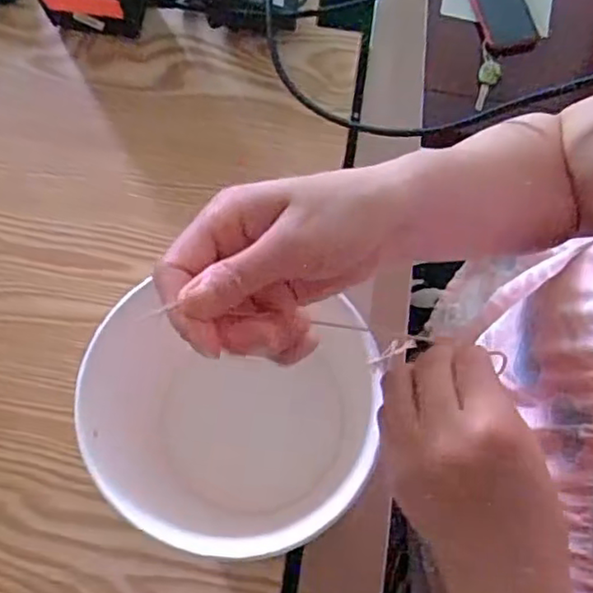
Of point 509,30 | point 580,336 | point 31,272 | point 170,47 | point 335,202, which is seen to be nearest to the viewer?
point 335,202

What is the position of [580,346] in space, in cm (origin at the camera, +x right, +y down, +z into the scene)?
(15.7, 2.7, 35.3)

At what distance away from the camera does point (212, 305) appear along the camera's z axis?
0.27 meters

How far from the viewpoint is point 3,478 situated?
1.535 feet

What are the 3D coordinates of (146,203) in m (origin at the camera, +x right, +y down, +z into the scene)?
(-0.120, -0.075, 0.524)

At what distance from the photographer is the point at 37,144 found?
0.54m

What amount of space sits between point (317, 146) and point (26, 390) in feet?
0.97

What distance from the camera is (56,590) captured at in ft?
1.46

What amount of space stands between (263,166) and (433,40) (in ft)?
1.80

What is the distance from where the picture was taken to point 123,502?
0.34m

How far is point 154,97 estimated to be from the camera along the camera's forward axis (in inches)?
21.48

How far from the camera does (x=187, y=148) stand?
53.1 centimetres

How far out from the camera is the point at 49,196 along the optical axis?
530mm

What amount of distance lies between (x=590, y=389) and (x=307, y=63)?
0.36m

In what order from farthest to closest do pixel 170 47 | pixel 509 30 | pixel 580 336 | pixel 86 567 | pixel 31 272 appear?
pixel 509 30, pixel 170 47, pixel 31 272, pixel 86 567, pixel 580 336

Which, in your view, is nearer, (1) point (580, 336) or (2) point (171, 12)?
(1) point (580, 336)

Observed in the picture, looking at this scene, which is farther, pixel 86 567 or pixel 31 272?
pixel 31 272

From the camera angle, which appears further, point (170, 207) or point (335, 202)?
point (170, 207)

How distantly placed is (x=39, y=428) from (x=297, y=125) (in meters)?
0.31

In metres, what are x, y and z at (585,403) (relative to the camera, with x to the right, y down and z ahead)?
(0.158, 0.058, 0.350)

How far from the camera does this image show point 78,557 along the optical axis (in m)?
0.45

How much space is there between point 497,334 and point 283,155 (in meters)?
0.22

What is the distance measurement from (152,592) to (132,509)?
14.1 cm
